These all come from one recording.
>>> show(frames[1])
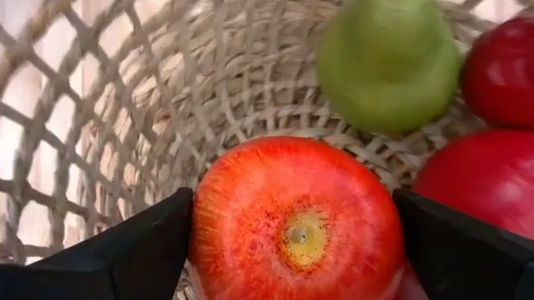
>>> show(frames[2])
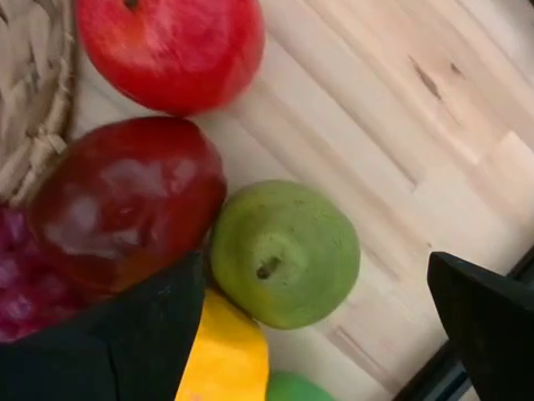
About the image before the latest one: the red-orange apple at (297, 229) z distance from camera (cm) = 9
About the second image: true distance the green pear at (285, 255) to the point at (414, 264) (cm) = 12
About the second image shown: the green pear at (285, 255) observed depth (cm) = 15
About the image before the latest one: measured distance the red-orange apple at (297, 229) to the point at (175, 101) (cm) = 16
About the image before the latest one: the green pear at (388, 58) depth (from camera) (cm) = 15
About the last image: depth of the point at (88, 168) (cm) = 15
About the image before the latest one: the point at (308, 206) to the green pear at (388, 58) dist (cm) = 10
